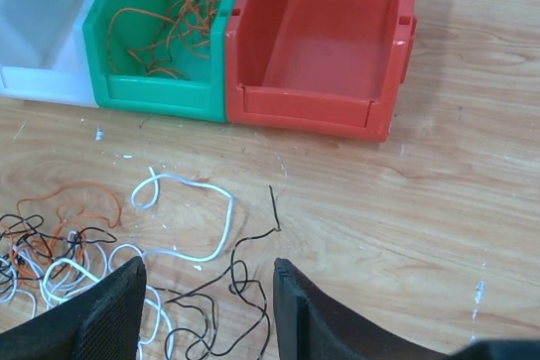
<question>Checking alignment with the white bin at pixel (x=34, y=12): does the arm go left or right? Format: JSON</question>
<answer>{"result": "left"}</answer>
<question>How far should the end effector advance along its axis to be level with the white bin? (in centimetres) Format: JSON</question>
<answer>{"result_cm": 34.5}</answer>
